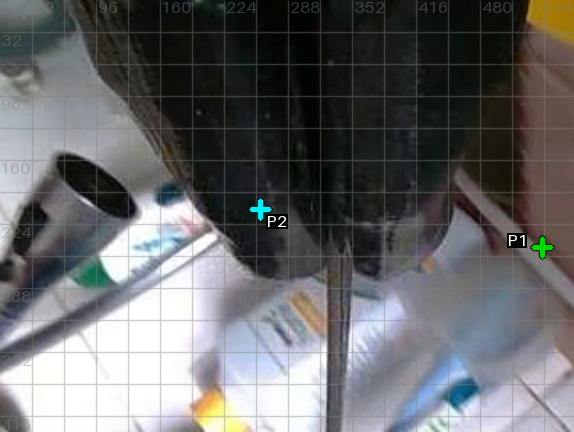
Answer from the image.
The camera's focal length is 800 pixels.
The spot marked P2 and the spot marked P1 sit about 0.401 m from each other.
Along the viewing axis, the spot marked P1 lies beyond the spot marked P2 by 0.371 m.
